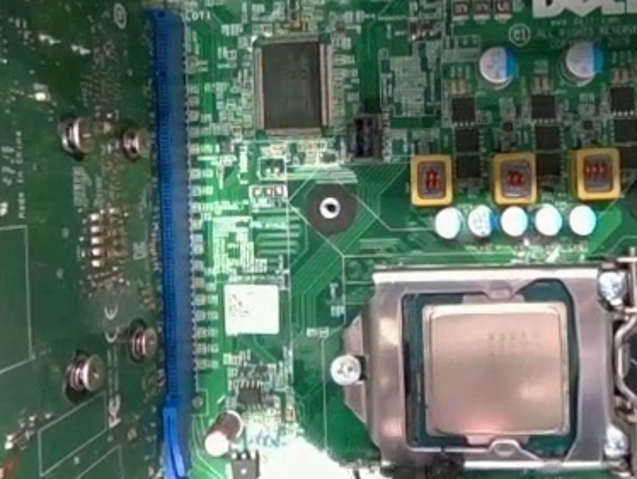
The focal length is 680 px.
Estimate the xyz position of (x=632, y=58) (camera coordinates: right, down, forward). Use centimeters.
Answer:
(7.1, -4.1, 14.6)

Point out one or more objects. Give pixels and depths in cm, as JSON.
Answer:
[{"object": "graphics card", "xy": [41, 210], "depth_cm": 11.0}, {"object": "cpu", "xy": [498, 370], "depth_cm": 15.1}, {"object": "socket", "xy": [389, 370], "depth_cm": 15.7}, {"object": "green motherboard", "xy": [636, 38], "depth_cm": 14.5}]

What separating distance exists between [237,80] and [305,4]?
24 millimetres

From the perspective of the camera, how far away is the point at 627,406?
0.493ft

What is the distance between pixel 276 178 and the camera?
161 millimetres

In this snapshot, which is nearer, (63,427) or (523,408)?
(63,427)

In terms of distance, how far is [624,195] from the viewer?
148 millimetres

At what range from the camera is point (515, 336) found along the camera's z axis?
150 millimetres

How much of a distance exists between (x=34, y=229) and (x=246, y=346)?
69 millimetres

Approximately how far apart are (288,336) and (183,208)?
1.54 inches

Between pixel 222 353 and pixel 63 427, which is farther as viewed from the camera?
pixel 222 353

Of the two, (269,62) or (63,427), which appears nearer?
(63,427)

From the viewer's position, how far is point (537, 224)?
14.5cm

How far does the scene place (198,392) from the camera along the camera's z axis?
0.168 metres

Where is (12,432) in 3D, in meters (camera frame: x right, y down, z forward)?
(-0.044, 0.028, 0.104)

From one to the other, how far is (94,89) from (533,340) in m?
0.105

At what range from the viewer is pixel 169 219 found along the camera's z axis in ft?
0.515

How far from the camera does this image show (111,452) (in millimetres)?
133
